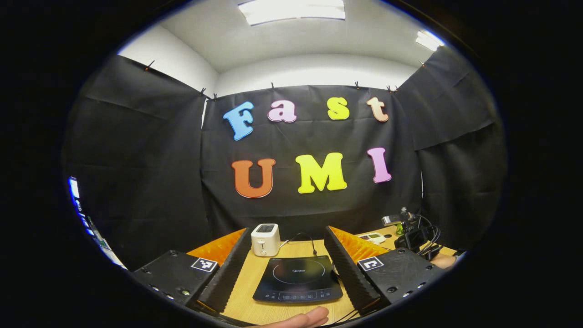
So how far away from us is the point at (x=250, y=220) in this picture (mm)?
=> 963mm
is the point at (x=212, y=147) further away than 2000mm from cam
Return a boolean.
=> false
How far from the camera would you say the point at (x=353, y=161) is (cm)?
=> 101.4cm
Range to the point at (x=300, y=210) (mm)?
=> 971mm
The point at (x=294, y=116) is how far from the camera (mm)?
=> 1112mm
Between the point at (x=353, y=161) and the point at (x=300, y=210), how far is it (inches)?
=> 21.9in
